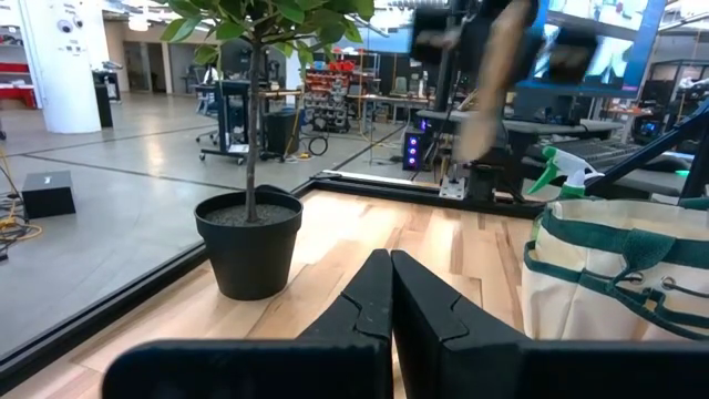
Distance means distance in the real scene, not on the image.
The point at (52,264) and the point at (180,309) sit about 75.6 inches from each other.
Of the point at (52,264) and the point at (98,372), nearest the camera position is the point at (98,372).
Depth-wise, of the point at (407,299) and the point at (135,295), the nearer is the point at (407,299).
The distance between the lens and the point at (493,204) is 26.9 inches.
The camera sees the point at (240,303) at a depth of 15.5 inches.
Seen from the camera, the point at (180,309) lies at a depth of 15.0 inches.
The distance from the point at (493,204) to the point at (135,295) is 23.3 inches.
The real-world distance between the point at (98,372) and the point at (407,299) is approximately 13.6 inches.
